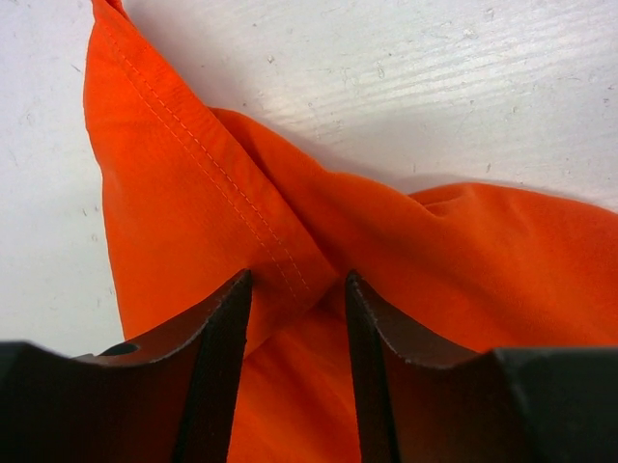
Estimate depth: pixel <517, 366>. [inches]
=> 1.3
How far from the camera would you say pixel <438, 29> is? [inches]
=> 5.5
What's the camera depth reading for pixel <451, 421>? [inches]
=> 1.9
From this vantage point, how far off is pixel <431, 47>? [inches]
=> 5.5
